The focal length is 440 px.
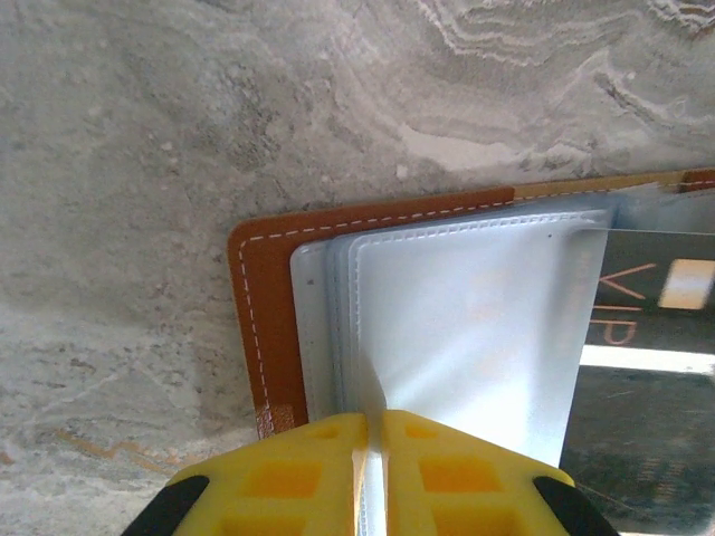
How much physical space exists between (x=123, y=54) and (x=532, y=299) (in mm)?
86

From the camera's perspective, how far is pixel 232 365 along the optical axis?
3.52 inches

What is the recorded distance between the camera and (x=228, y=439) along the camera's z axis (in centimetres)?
9.7

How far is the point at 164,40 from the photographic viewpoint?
0.064 metres

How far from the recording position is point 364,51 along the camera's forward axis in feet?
0.239

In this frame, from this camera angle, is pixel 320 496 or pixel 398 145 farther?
pixel 398 145

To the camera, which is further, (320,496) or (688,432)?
(688,432)

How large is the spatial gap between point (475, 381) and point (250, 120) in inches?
2.77

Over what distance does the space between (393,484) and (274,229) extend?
0.045m

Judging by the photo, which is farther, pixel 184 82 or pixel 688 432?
pixel 688 432

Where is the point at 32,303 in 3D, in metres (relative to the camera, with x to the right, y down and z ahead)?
(-0.056, 0.006, 0.073)

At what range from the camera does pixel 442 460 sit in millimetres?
69

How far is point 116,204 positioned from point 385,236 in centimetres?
4.5

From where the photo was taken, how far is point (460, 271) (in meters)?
0.086

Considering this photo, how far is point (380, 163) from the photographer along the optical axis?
82 mm

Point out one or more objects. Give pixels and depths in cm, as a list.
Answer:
- card holder (265,293): 8.0 cm

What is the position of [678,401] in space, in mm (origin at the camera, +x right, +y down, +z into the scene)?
(75, 32, 103)

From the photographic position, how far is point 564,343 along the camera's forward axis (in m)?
0.098
